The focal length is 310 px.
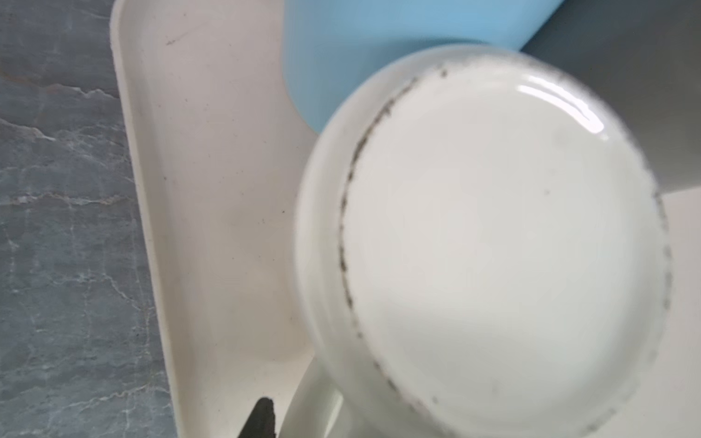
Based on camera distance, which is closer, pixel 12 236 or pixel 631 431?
pixel 12 236

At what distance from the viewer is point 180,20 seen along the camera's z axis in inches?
5.27

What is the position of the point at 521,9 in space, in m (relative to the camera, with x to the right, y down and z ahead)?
(0.036, -0.042, 0.073)

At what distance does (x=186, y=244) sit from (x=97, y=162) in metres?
0.049

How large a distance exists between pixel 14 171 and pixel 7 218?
1.8 cm

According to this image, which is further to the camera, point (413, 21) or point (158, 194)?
point (158, 194)

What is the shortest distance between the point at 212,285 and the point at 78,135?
8.0 cm

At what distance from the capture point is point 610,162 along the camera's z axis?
66mm

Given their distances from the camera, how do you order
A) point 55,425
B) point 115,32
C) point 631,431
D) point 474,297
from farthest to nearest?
point 631,431
point 115,32
point 55,425
point 474,297

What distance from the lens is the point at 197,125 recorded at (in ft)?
0.422

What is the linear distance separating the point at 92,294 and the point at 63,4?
0.116m

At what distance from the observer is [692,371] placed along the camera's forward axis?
0.552 ft

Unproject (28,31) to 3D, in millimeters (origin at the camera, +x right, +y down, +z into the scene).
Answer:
(-134, -73, 122)

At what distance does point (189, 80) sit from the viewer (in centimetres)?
13.1

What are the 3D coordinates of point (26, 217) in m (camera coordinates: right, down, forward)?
(-0.128, 0.000, 0.112)

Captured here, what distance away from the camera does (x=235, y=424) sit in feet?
0.376

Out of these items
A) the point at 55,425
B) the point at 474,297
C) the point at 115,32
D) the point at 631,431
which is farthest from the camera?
the point at 631,431

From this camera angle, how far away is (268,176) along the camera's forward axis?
0.133 meters

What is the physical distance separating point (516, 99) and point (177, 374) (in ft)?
0.448

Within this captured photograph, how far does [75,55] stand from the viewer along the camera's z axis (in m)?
0.125

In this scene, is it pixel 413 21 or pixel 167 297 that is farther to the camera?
pixel 167 297

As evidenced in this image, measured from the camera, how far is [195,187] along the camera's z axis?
0.125m

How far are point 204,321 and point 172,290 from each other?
0.018 m
